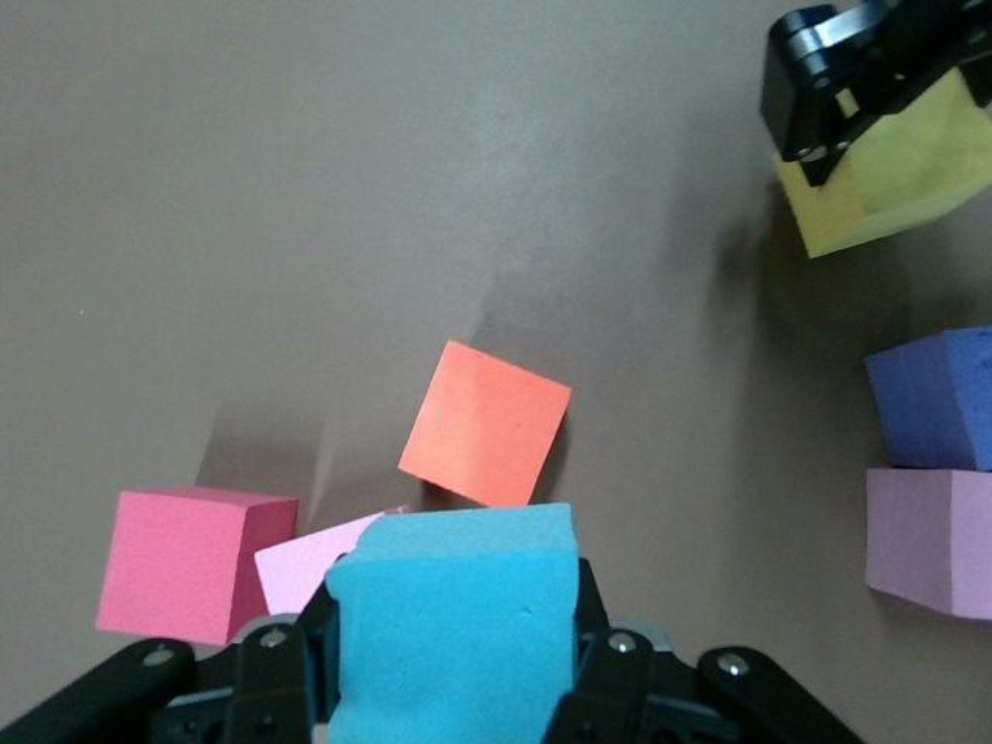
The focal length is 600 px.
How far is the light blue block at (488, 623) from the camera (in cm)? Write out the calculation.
Actual span ≈ 4.7 cm
Endpoints: (341, 623), (572, 623)
Apparent span = 572 − 341 = 231 px
Depth = focal length × actual span / apparent span = 600 × 4.7 / 231 = 12.2 cm
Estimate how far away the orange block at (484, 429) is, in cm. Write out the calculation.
Actual span ≈ 6.0 cm
Endpoints: (459, 493), (510, 365)
Apparent span = √((510 − 459)² + (493 − 365)²) = 138 px
Depth = focal length × actual span / apparent span = 600 × 6.0 / 138 = 26.1 cm
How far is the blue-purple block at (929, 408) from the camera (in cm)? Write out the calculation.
Actual span ≈ 6.2 cm
Endpoints: (929, 337), (929, 467)
Apparent span = 467 − 337 = 130 px
Depth = focal length × actual span / apparent span = 600 × 6.2 / 130 = 28.6 cm
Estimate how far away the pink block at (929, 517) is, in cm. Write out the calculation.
Actual span ≈ 6.0 cm
Endpoints: (928, 606), (931, 469)
Apparent span = √((931 − 928)² + (606 − 469)²) = 137 px
Depth = focal length × actual span / apparent span = 600 × 6.0 / 137 = 26.3 cm
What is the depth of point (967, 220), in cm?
32.4
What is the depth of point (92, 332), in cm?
34.0
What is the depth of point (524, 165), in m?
0.340
